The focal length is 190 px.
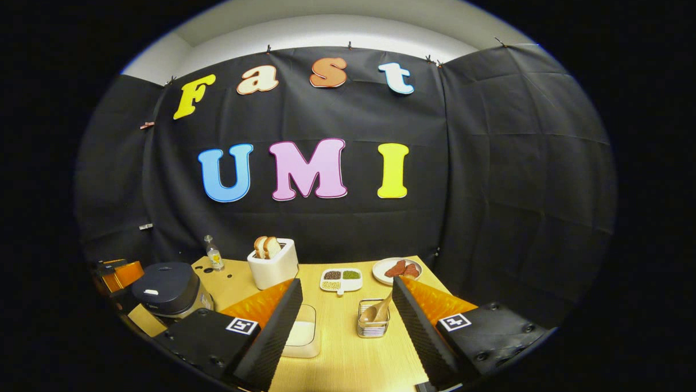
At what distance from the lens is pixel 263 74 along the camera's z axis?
0.719 m

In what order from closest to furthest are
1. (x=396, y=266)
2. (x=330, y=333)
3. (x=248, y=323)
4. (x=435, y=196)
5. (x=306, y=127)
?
(x=248, y=323)
(x=330, y=333)
(x=396, y=266)
(x=306, y=127)
(x=435, y=196)

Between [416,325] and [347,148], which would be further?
[347,148]

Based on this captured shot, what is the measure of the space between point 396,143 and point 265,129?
0.659m

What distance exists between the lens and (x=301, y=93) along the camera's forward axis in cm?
77.2

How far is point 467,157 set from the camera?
0.845 m

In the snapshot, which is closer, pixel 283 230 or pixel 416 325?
pixel 416 325

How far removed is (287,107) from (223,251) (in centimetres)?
90.6

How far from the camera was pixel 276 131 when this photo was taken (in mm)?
786

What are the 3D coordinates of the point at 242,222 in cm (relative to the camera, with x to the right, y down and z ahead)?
(-51.9, 14.6, 79.6)

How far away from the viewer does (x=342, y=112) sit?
83.3cm

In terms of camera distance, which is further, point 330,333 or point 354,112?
point 354,112

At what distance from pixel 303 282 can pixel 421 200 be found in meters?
0.745

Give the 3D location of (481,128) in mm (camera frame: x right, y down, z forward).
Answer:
(720, -413, 738)

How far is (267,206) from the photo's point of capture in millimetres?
814

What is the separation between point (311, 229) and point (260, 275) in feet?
1.253

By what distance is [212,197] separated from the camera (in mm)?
742

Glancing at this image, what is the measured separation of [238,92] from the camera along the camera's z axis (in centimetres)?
70.5

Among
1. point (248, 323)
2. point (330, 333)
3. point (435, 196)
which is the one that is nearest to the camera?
point (248, 323)

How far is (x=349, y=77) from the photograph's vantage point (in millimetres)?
813

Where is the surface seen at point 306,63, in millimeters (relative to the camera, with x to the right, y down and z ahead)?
(-227, -833, 750)

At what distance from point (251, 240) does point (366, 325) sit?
72.7 cm

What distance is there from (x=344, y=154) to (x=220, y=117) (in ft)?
2.308
